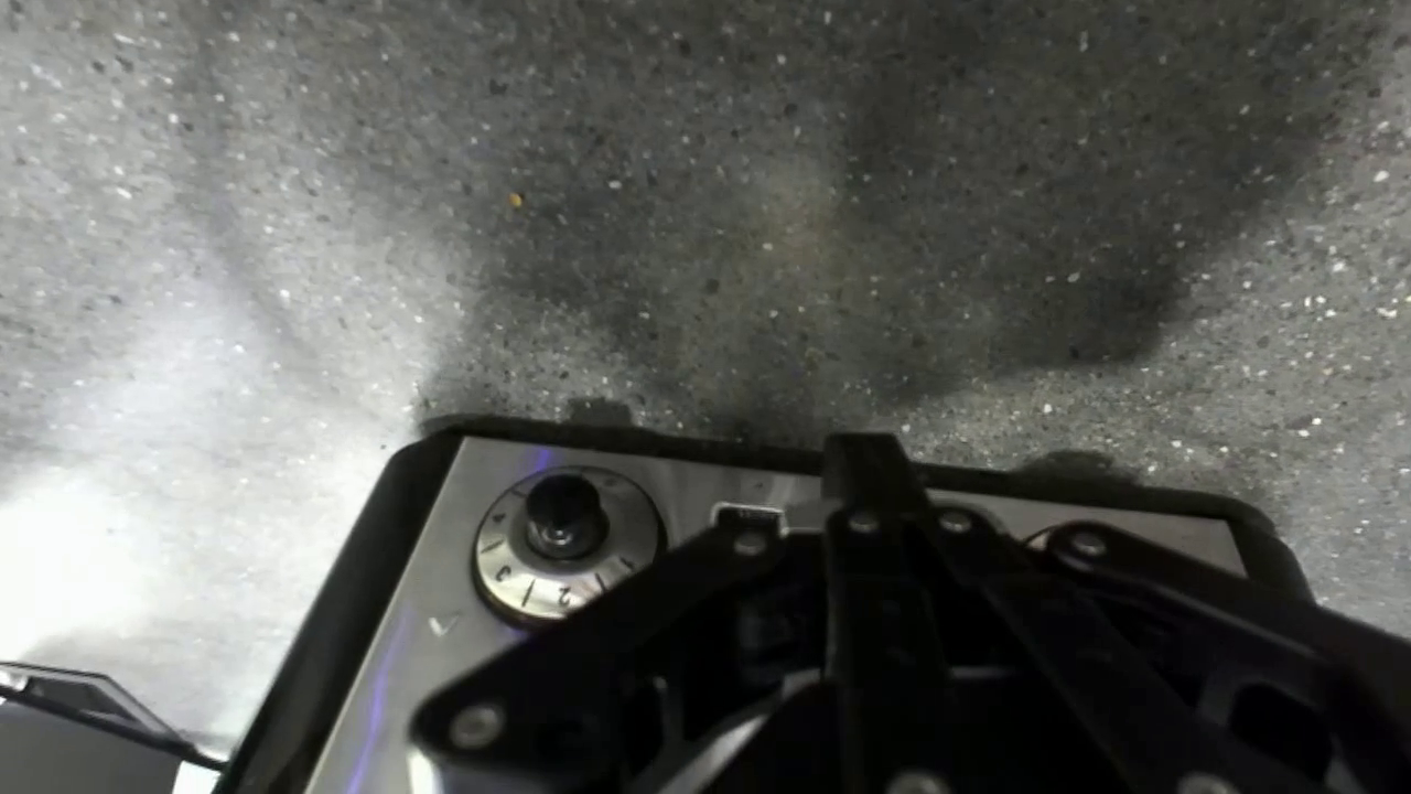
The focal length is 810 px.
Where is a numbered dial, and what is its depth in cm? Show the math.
Position in the image: (570, 527)
Edges: (480, 585), (640, 490)
Apparent span = √((640 - 480)² + (585 - 490)²) = 186 px
True span ≈ 4.9 cm
Depth = focal length × true span / apparent span = 810 × 4.9 / 186 = 21.3 cm
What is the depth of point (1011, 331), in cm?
21.0
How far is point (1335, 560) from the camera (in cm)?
26.5
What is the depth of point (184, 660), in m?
0.437
